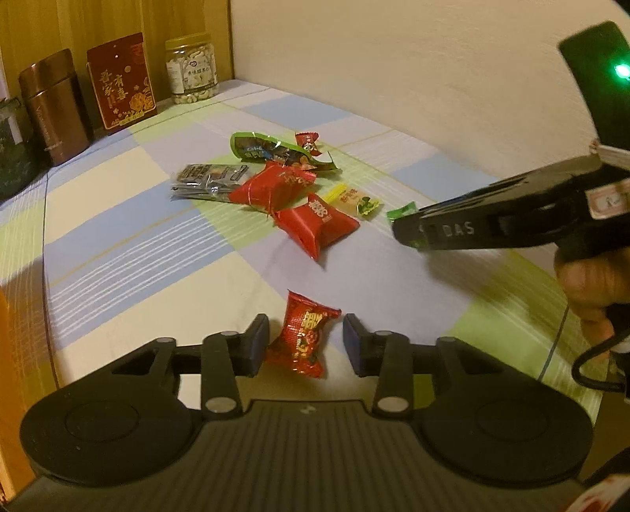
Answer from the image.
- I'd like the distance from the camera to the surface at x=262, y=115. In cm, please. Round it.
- about 42 centimetres
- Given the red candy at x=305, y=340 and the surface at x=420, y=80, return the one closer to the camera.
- the red candy at x=305, y=340
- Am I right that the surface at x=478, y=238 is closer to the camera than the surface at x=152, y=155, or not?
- yes
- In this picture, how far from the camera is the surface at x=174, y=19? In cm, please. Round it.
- about 43 centimetres
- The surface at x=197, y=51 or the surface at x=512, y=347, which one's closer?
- the surface at x=512, y=347
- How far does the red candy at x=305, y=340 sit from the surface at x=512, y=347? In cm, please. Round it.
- about 14 centimetres
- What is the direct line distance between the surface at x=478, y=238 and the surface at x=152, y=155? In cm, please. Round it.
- about 38 centimetres
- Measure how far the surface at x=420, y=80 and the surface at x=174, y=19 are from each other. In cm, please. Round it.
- about 51 centimetres
